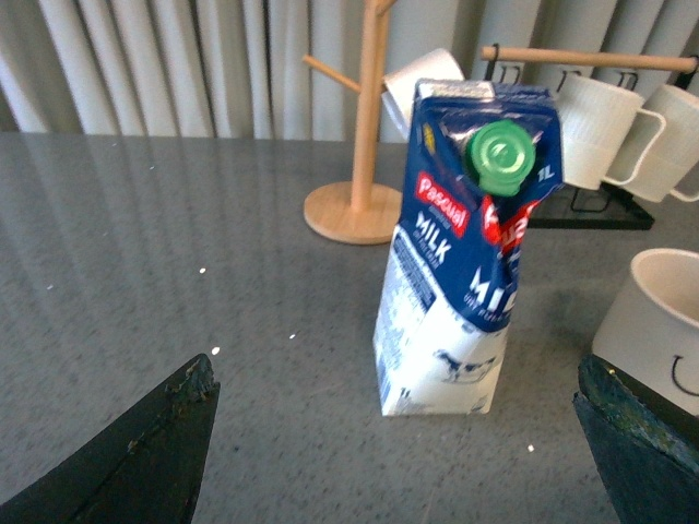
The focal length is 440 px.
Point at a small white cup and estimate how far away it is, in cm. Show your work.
Position in the image: (597, 111)
Endpoints: (588, 187), (619, 87)
Size in pixels = √((619 − 588)² + (187 − 87)²) = 105 px
Physical size ≈ 9.7 cm
Distance = focal length × physical size ÷ size in pixels = 440 × 9.7 ÷ 105 = 40.6 cm
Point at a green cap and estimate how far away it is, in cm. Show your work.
Position in the image: (500, 153)
Endpoints: (480, 188), (518, 124)
Size in pixels = √((518 − 480)² + (188 − 124)²) = 74 px
Physical size ≈ 3.5 cm
Distance = focal length × physical size ÷ size in pixels = 440 × 3.5 ÷ 74 = 20.8 cm
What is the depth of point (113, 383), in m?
0.300
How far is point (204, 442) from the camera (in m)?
0.093
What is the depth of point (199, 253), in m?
0.430
